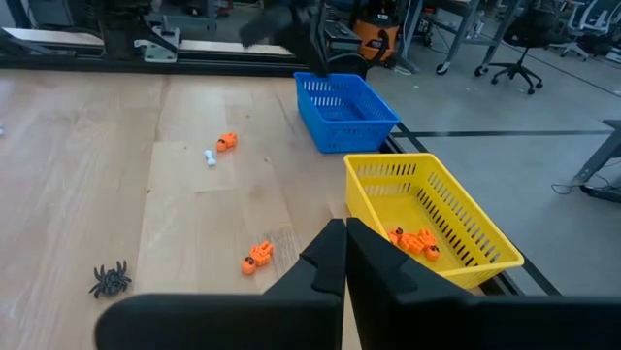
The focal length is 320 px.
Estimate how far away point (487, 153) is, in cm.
223.3
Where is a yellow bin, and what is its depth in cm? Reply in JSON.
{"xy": [406, 194], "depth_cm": 37.7}
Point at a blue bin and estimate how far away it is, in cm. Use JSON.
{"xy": [331, 112], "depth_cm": 52.5}
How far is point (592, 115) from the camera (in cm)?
312.1
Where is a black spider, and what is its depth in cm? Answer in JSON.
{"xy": [113, 280], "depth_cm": 24.9}
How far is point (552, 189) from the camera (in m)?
2.002
